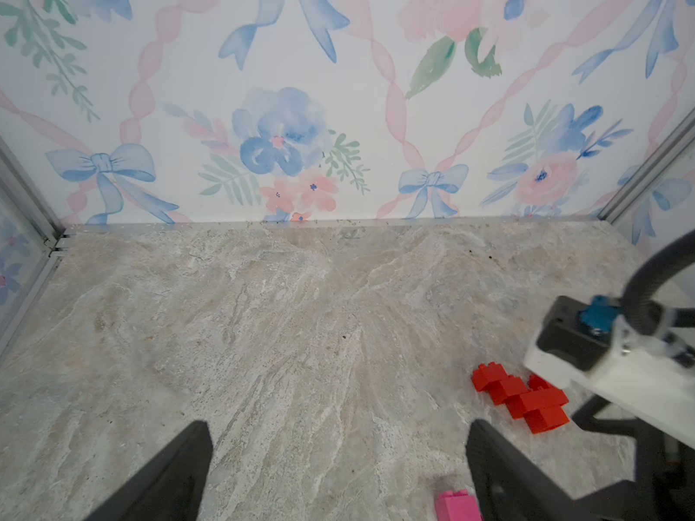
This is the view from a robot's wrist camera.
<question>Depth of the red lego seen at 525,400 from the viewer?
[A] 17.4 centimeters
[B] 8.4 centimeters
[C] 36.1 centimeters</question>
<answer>C</answer>
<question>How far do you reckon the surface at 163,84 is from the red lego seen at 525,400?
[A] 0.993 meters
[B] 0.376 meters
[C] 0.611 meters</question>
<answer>C</answer>
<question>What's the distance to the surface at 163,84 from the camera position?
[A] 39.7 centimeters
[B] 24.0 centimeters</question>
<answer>A</answer>
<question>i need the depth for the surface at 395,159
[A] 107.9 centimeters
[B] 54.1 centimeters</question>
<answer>B</answer>
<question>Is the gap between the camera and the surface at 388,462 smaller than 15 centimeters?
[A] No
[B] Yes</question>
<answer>A</answer>
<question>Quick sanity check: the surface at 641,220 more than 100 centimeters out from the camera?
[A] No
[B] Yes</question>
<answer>A</answer>
